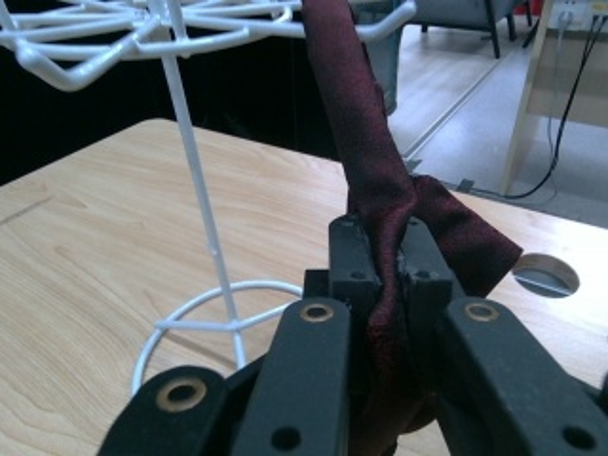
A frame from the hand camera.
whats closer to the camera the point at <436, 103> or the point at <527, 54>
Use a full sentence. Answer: Between the point at <436, 103> and the point at <527, 54>, the one that comes first in depth is the point at <436, 103>.
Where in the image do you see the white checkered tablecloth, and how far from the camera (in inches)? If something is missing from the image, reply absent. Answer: absent
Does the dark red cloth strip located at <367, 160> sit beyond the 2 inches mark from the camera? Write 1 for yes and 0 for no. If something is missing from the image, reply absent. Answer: 1
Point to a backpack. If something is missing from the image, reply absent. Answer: absent
